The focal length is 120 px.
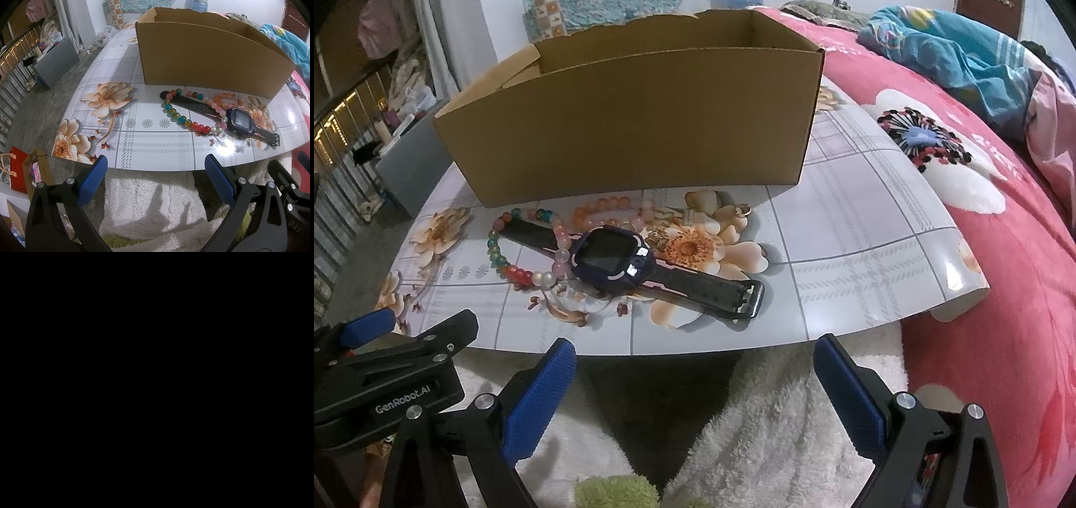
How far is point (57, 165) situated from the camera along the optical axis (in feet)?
1.91

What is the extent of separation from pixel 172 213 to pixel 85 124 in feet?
0.63

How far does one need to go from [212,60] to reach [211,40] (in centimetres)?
3.4

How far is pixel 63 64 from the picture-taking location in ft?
3.27

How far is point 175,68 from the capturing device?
166 mm

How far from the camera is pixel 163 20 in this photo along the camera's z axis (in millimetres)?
238

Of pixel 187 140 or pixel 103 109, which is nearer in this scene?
pixel 187 140

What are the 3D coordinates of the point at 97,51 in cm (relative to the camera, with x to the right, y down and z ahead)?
(-77.1, -98.6, 125.2)

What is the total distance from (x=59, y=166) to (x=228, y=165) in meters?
0.88

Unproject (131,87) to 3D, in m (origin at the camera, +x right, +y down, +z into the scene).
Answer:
(-0.043, -0.070, 0.207)

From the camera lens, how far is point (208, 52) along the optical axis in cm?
13.0

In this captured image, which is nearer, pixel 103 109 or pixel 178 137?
pixel 178 137

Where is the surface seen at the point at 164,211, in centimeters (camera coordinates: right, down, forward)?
(1.4, 12.4, 14.3)

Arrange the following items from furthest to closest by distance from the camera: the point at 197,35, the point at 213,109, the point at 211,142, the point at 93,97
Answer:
1. the point at 93,97
2. the point at 213,109
3. the point at 211,142
4. the point at 197,35

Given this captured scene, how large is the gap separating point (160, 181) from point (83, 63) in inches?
62.06

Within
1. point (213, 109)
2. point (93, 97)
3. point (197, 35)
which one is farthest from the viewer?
point (93, 97)

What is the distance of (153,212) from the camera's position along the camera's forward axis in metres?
0.14

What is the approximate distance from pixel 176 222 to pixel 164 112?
17.5cm

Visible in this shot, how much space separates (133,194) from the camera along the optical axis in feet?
0.49

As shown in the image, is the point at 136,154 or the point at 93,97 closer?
the point at 136,154

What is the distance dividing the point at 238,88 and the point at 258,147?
0.11 m

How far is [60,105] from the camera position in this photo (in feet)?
2.78

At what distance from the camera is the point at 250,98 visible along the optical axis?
0.18m
